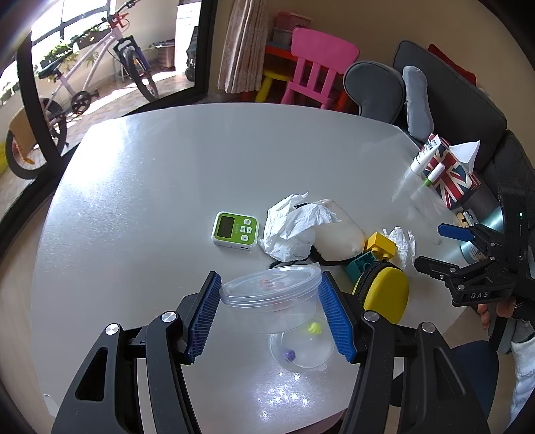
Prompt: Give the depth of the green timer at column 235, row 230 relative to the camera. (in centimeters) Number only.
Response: 21.3

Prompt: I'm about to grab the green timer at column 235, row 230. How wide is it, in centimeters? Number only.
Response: 4.8

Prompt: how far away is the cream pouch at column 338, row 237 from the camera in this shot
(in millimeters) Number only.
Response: 222

